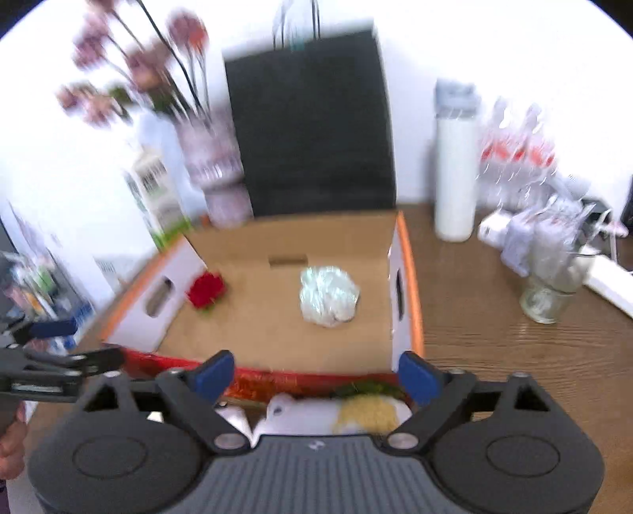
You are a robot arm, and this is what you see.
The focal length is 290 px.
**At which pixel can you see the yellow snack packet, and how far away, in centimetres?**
Not in view.

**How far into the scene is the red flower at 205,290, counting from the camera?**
37.8 centimetres.

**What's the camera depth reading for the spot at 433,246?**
41.4 centimetres.

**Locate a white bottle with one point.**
454,166

